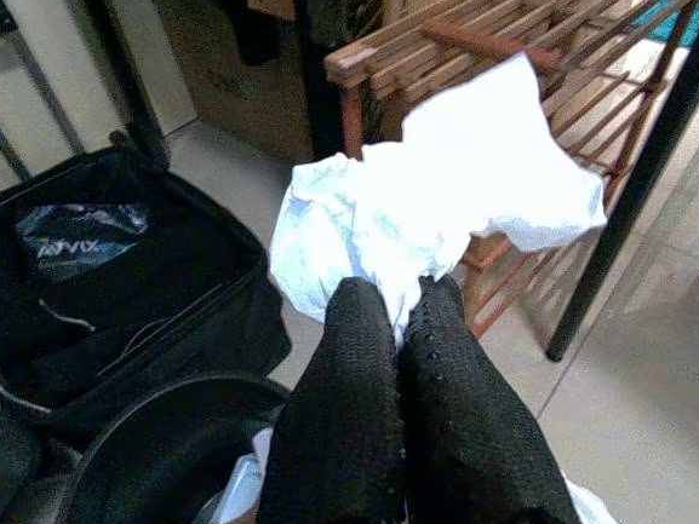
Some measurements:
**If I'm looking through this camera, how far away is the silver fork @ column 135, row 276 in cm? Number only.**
can't see any silver fork

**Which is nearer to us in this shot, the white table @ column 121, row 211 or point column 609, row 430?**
not in the image

**Point to a crumpled white paper.**
column 436, row 201

